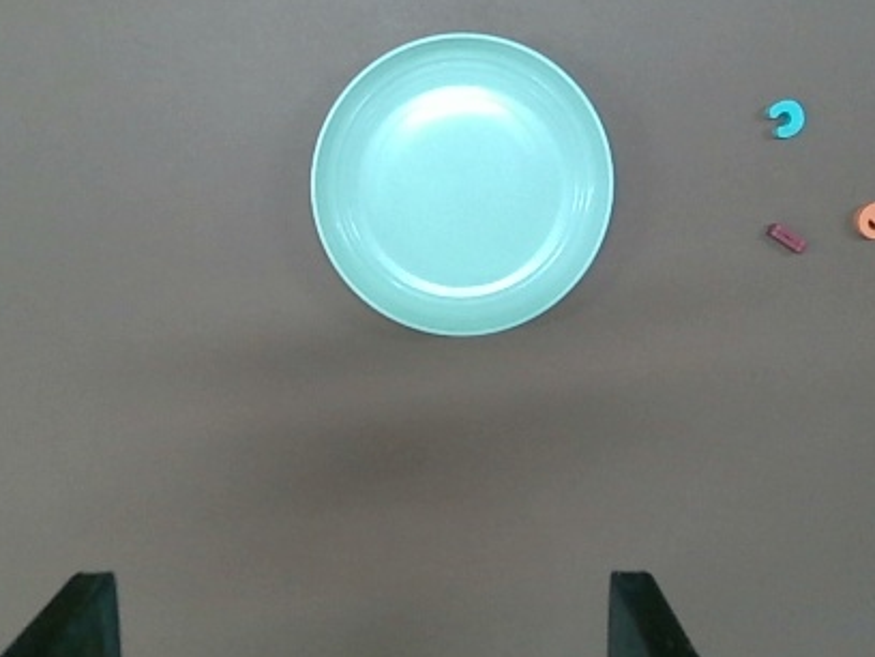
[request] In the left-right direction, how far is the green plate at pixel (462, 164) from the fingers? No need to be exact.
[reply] 4 cm to the right
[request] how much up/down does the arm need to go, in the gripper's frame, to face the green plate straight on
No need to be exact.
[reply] 10 cm up
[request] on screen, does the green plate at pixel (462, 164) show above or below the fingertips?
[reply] above
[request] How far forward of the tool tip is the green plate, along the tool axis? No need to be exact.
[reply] 41 cm
